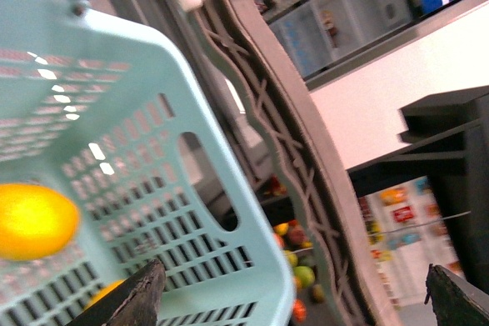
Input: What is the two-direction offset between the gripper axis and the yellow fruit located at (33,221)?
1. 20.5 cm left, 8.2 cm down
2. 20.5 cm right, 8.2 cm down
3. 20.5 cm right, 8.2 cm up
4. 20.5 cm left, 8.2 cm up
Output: 1
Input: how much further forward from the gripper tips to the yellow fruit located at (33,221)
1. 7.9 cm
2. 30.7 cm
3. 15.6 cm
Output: 3
